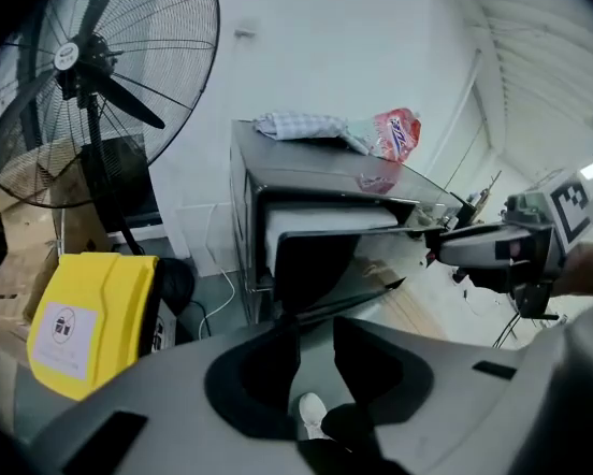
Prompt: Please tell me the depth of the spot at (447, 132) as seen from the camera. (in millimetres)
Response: 1118 millimetres

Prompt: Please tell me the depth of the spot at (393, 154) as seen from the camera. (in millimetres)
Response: 436 millimetres

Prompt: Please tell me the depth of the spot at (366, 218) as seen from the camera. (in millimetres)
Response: 172 millimetres

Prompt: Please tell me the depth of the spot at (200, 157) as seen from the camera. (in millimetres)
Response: 662 millimetres

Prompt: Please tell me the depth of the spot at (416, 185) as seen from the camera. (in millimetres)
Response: 272 millimetres

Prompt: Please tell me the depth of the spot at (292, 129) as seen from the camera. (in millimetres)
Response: 263 millimetres

